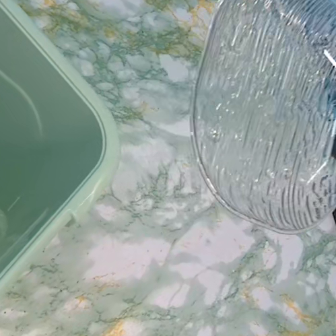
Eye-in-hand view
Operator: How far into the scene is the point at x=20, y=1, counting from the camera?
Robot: About 55 cm.
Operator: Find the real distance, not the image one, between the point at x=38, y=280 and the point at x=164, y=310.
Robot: That's roughly 15 cm.
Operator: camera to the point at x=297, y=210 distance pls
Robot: Approximately 32 cm.
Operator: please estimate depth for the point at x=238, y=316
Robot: Estimated at 56 cm.
